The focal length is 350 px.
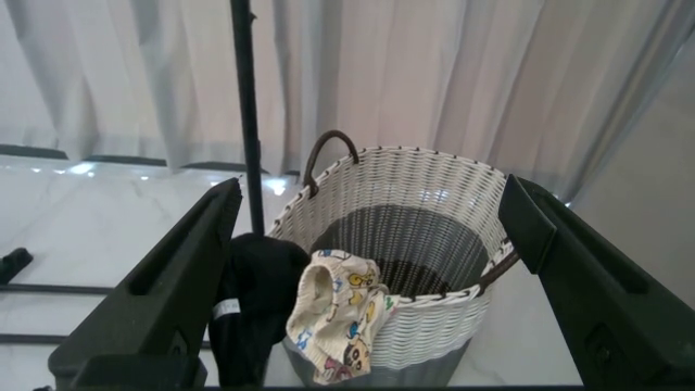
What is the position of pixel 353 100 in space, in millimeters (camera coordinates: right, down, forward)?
(39, -353, 1302)

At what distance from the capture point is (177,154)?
1384mm

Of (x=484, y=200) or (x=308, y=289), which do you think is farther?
(x=484, y=200)

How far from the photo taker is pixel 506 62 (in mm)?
1171

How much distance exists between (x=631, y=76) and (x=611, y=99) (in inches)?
3.44

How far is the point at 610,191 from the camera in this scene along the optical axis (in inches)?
40.19

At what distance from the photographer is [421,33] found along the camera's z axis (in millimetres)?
1168

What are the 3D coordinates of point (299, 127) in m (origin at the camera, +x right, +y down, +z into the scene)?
(-0.164, -0.255, 1.316)

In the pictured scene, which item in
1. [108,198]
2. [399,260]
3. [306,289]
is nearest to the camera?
[306,289]

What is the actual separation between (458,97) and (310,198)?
35.01 inches

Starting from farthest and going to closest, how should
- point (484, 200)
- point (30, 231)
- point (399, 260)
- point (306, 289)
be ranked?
point (30, 231), point (399, 260), point (484, 200), point (306, 289)

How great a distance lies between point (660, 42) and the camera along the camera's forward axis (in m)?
1.11

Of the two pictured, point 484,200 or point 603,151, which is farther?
point 603,151

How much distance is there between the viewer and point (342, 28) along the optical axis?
3.761ft

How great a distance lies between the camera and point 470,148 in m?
1.36

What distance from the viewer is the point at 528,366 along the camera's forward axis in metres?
0.83

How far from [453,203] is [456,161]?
99 mm

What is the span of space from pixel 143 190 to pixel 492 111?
131.4 centimetres

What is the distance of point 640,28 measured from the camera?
111.9cm

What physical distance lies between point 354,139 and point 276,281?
1065 millimetres

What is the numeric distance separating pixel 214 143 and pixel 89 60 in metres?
0.51

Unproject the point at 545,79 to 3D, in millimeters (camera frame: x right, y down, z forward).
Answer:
(723, -414, 1240)
